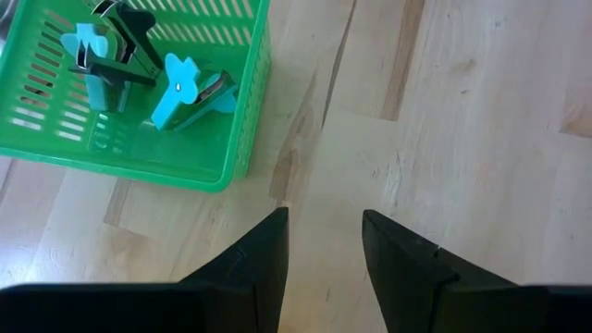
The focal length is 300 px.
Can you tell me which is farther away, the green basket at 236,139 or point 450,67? point 450,67
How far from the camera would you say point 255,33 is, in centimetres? 15
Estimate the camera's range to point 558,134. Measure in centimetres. 17
